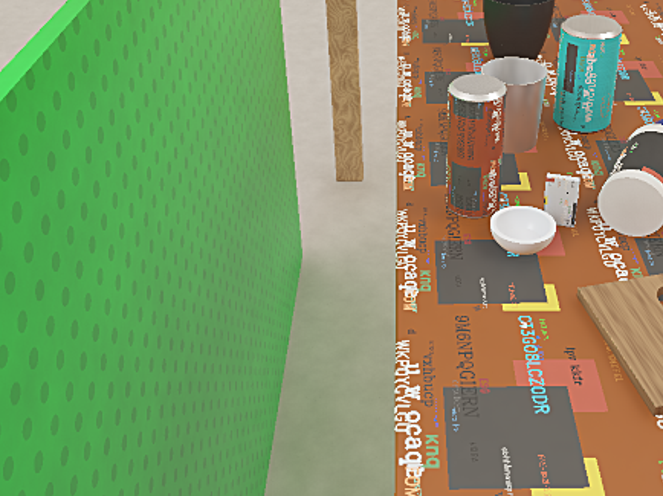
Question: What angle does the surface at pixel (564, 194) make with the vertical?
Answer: 0 degrees

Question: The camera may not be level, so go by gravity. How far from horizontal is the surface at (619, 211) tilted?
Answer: 90 degrees

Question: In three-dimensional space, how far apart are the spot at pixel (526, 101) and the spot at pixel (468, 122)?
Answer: 15.0 centimetres

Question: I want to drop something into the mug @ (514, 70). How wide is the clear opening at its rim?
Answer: 6.8 centimetres

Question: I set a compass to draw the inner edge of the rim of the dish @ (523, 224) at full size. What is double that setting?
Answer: 5.1 centimetres

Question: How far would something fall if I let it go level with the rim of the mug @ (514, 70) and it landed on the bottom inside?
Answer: 7.9 centimetres

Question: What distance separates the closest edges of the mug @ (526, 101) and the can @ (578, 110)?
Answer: 2.9 centimetres

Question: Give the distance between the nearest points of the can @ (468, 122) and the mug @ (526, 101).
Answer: 8.0 centimetres

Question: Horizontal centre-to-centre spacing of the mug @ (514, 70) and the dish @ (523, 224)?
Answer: 19.5 centimetres

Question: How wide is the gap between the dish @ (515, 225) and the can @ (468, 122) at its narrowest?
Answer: 1.7 centimetres

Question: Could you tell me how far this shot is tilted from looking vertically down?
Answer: 54 degrees

